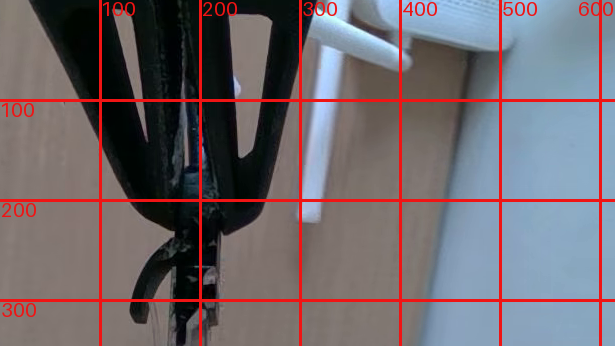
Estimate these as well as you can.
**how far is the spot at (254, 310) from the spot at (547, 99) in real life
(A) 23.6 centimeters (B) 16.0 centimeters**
A

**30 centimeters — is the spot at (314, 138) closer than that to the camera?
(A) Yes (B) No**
B

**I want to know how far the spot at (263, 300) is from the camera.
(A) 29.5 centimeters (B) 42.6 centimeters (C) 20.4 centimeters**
B

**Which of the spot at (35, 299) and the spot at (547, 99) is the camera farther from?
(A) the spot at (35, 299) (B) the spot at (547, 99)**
B

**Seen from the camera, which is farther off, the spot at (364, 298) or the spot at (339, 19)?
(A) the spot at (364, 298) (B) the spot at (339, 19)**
A

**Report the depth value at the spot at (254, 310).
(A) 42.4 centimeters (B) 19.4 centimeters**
A

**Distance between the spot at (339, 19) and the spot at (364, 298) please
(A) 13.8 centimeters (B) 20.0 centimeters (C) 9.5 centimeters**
B

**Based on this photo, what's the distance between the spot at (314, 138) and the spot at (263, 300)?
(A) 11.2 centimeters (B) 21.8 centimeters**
A

